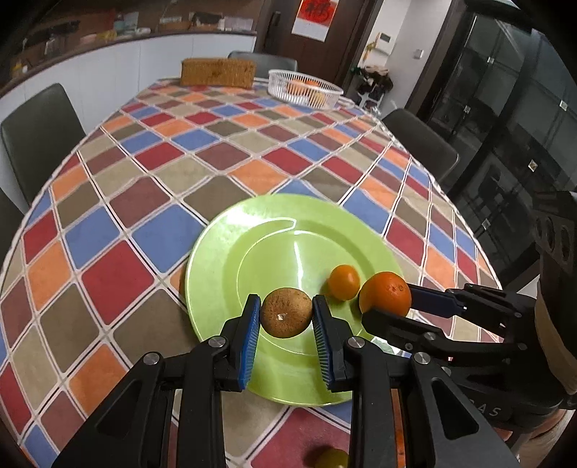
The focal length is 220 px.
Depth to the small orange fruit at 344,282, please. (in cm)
I'd say 19.0 cm.

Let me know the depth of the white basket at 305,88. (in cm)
Looks like 53.9 cm.

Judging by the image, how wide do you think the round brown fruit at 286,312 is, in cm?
Probably around 2.5 cm.

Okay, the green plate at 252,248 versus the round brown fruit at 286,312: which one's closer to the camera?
I'd say the round brown fruit.

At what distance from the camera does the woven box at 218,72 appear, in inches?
Roughly 21.1 in from the viewpoint.

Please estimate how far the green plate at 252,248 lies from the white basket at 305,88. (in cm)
It comes to 57.7 cm.

